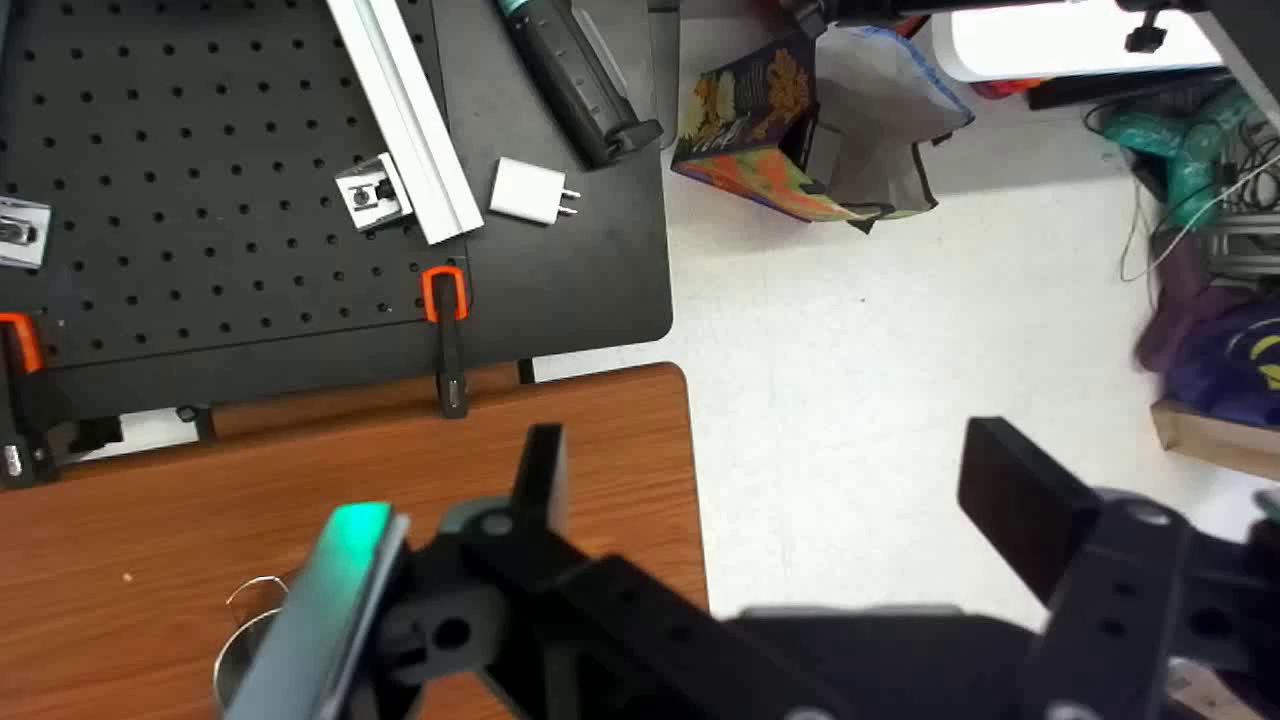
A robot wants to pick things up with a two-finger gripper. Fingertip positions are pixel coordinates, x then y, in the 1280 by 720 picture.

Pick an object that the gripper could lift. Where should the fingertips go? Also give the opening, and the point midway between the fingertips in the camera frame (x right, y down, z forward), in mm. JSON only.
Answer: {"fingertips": [[423, 345], [475, 344]], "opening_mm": 35, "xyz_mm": [-136, -13, 518]}

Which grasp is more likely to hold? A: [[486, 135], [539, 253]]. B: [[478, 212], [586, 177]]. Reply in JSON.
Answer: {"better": "A", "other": "blocked"}

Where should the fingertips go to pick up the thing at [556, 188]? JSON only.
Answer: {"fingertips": [[519, 234], [536, 153]]}

